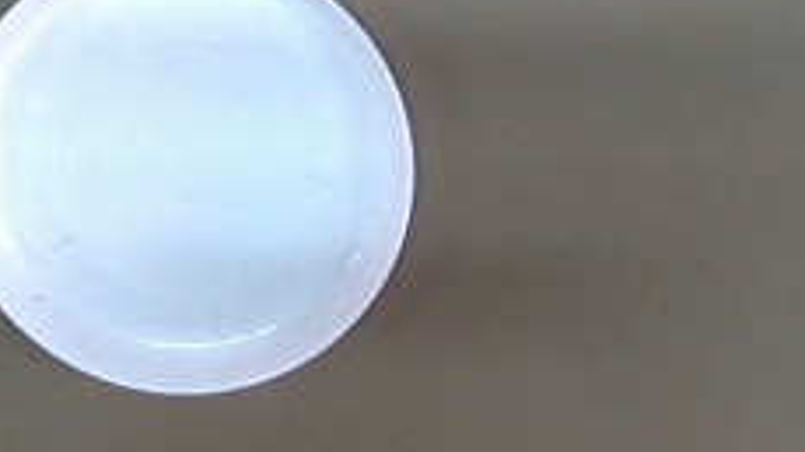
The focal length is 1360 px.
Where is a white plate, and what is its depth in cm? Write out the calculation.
Pixel: (176, 145)
Opposite edges: (17, 3), (344, 330)
Apparent size = sqrt((344 - 17)^2 + (330 - 3)^2) = 462 px
True size: about 18.5 cm
Distance = focal length * true size / apparent size = 1360 * 18.5 / 462 = 54.5 cm
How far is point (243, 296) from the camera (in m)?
0.56
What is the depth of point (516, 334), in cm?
57.0
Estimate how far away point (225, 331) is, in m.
0.57
